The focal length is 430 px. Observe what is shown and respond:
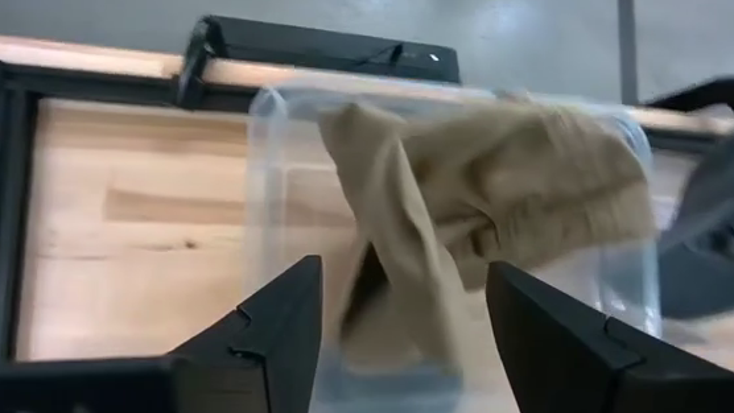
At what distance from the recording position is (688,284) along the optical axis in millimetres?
391

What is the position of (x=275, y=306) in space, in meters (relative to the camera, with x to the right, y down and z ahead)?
(-0.016, 0.018, 0.076)

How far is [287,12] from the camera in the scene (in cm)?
124.0

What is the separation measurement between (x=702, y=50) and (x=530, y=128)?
1.891m

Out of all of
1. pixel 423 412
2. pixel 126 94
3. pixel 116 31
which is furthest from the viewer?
pixel 116 31

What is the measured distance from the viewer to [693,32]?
1.560 m

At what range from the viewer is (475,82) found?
53.18 inches

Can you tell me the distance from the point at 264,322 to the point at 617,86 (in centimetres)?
171.6

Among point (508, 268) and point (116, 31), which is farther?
point (116, 31)

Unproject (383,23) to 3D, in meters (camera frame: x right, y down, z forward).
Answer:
(0.051, -0.559, 1.299)

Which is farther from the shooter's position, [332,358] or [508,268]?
[332,358]

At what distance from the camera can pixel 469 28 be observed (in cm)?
135.7

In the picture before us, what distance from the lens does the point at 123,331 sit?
336 millimetres

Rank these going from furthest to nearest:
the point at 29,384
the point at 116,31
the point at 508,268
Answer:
the point at 116,31 → the point at 508,268 → the point at 29,384

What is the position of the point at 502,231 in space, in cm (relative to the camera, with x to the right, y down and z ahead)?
(9.1, 1.7, 28.4)

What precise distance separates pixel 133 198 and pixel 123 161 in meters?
0.030

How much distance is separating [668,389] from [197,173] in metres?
0.359

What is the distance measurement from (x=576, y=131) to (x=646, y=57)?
64.98 inches

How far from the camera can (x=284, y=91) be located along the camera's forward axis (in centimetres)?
23.3

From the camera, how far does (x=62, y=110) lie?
33.3 cm

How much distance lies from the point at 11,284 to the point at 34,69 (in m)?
0.157

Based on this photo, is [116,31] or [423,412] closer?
[423,412]

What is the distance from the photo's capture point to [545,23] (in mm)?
1420
